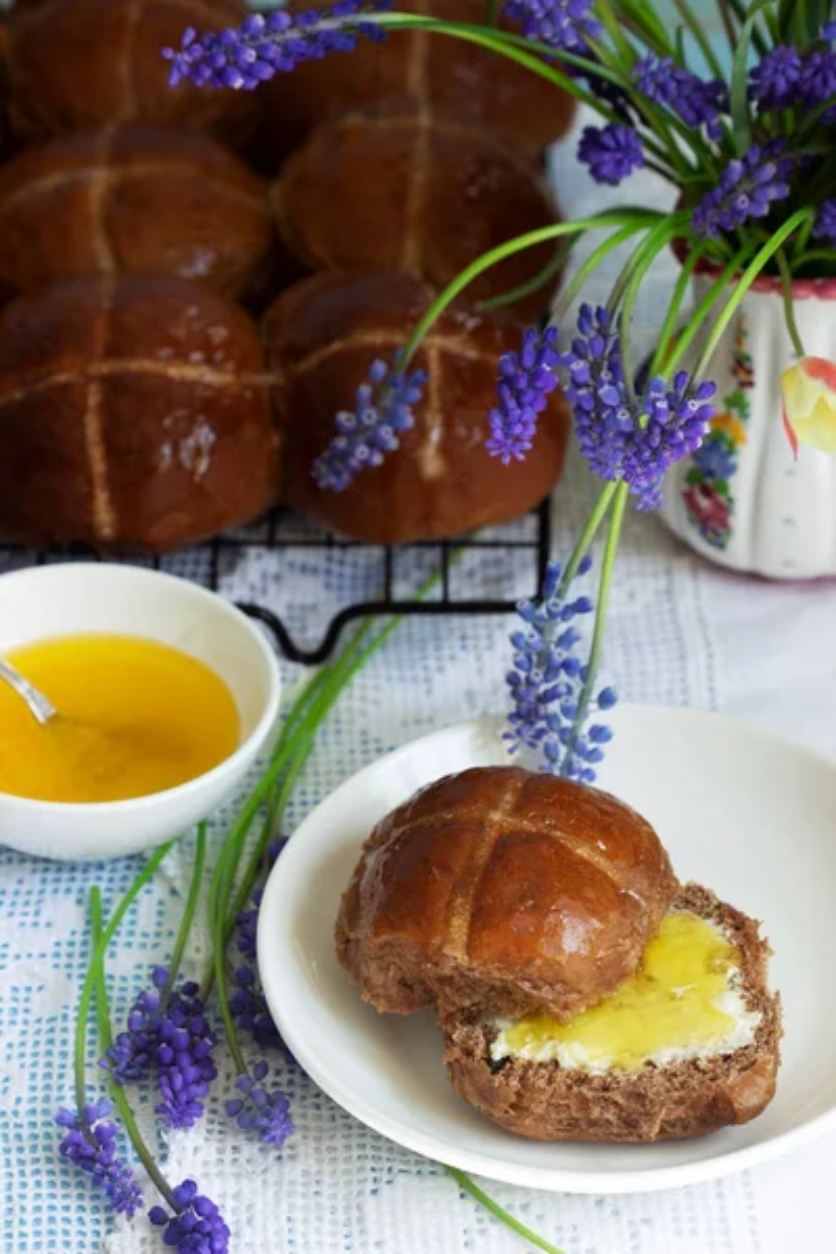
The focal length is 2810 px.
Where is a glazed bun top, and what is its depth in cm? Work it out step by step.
Pixel: (504, 897)
Opposite edges: (337, 926), (667, 868)
Size in the image = √((667 − 337)² + (926 − 868)²) = 335 px
True size ≈ 7.3 cm
Distance = focal length × true size ÷ size in the image = 2810 × 7.3 ÷ 335 = 61.2 cm
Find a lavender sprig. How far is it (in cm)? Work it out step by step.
Pixel: (556, 684)
Opposite edges: (548, 567), (567, 778)
Size in the image = √((567 − 548)² + (778 − 567)²) = 212 px
True size ≈ 5.0 cm
Distance = focal length × true size ÷ size in the image = 2810 × 5.0 ÷ 212 = 66.3 cm
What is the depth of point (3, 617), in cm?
71.7
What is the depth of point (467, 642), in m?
0.763
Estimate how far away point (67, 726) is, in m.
0.687
